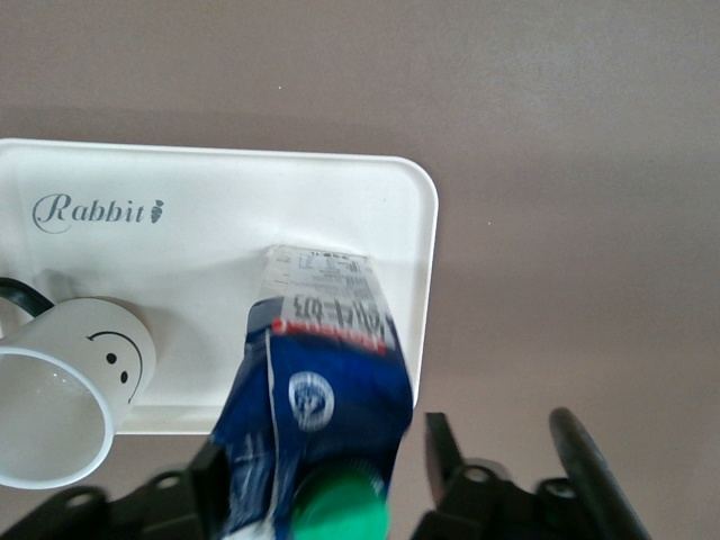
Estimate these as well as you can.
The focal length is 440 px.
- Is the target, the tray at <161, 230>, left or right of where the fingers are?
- left
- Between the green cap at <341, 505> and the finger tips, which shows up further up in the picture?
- the finger tips
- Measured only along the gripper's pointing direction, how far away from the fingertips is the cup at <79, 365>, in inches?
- roughly 3.1 inches
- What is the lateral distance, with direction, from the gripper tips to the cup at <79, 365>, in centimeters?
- 14.7 centimeters left
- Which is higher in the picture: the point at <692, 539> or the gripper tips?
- the gripper tips
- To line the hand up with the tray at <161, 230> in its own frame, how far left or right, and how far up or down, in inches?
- 5.0 inches left / 2.8 inches up
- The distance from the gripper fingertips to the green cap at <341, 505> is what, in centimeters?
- roughly 3.0 centimeters
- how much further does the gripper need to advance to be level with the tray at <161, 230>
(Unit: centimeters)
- roughly 15.0 centimeters
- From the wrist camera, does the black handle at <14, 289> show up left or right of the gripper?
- left
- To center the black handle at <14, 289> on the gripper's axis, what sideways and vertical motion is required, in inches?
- 8.8 inches left / 1.3 inches up
